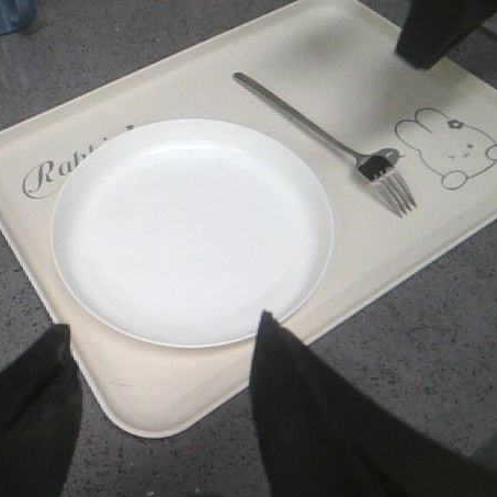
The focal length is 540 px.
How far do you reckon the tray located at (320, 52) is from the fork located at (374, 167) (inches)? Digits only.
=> 5.9
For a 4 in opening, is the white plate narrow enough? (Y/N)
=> N.
